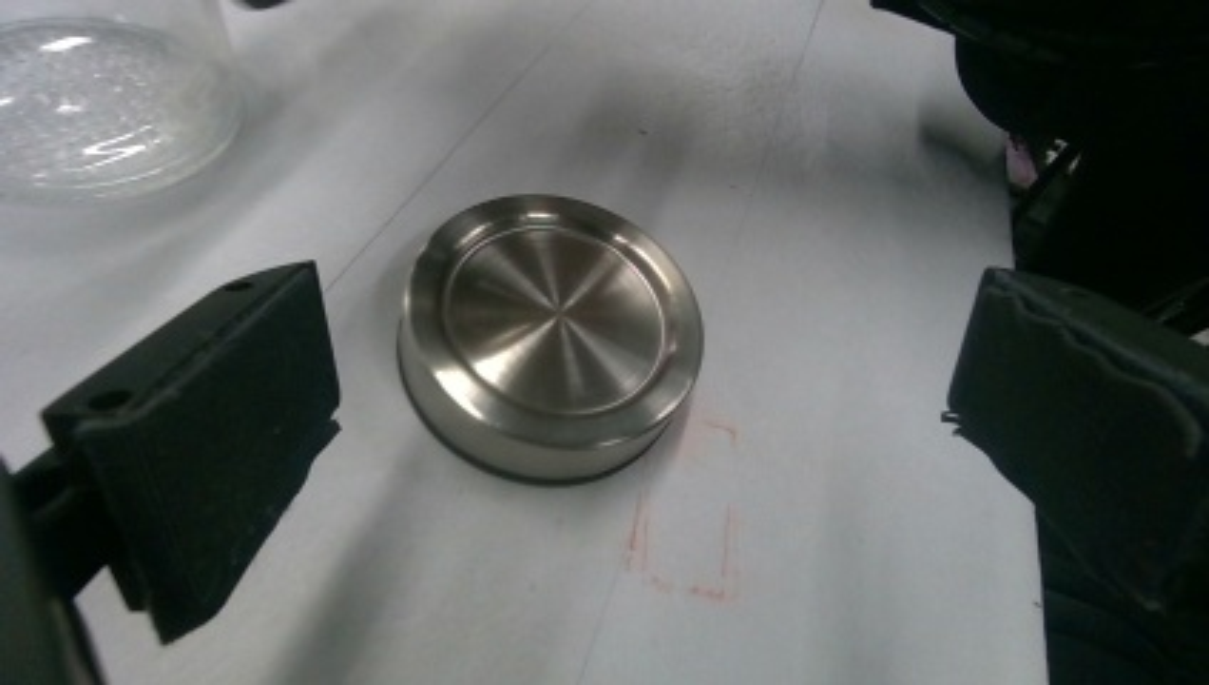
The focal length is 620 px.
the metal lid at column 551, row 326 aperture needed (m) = 0.071
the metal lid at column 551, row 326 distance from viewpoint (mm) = 145
